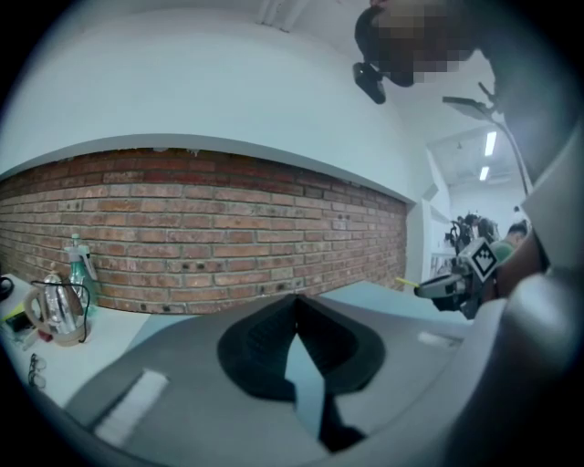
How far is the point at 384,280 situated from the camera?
1052 millimetres

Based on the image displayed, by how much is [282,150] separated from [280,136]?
0.063 m

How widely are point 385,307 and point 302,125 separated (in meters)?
0.903

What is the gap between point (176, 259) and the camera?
1.397 feet

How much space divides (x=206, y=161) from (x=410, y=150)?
1.987 meters

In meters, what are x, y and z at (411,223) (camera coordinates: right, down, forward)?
(1.316, -0.085, 1.271)

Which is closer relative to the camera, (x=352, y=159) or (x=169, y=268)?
(x=169, y=268)

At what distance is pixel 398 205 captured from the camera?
3.940 feet

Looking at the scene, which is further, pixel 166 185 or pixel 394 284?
pixel 394 284

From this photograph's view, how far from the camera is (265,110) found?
0.446 metres

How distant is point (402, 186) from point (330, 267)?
968 millimetres

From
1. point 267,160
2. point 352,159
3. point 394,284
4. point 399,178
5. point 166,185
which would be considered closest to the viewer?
point 166,185

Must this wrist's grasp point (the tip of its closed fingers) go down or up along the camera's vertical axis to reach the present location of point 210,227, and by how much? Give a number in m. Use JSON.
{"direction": "up", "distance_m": 0.065}

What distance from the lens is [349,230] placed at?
2.723 ft

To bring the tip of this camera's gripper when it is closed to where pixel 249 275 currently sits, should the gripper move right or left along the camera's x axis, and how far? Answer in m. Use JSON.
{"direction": "left", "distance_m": 0.189}

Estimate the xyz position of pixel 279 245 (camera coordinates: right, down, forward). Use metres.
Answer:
(-0.059, 0.068, 0.617)

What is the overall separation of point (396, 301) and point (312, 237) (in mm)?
544

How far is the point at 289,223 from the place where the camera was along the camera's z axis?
2.103 feet

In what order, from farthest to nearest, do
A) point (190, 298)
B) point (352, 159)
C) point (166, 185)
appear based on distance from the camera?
point (352, 159) > point (190, 298) > point (166, 185)

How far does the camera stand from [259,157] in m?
0.529

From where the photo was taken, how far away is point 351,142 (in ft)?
2.184

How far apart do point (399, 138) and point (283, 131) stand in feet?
4.562

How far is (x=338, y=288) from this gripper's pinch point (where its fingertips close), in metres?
0.781

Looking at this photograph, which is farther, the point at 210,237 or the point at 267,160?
the point at 267,160

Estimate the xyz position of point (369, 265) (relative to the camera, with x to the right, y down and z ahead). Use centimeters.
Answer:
(56.0, 26.0, 93.0)

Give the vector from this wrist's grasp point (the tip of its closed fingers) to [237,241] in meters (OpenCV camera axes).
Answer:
(-0.229, -0.011, 0.425)

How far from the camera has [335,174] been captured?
0.693 m
